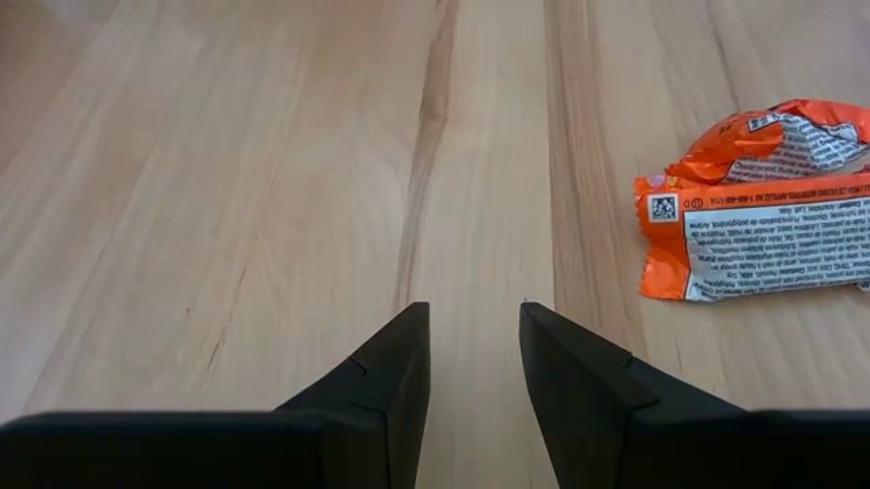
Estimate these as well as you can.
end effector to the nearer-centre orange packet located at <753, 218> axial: 0.8 in.
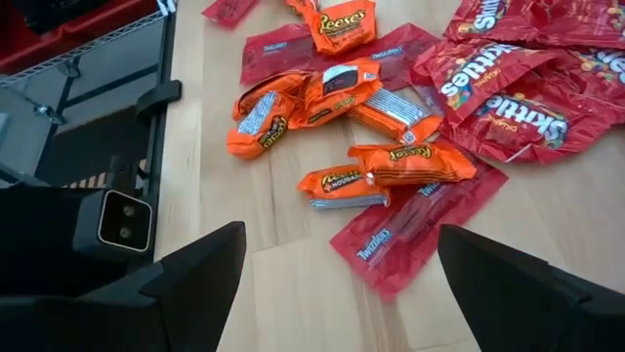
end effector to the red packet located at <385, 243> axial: 3.0 in.
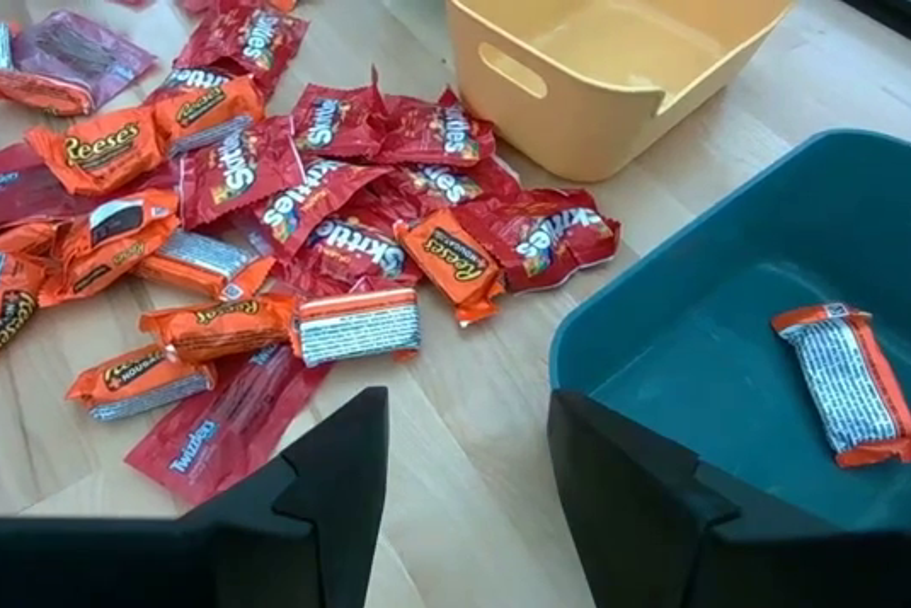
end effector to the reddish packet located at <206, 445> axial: 4.2 in.
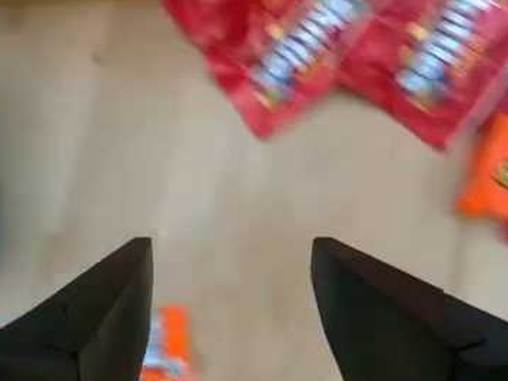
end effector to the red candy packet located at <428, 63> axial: 4.5 in.
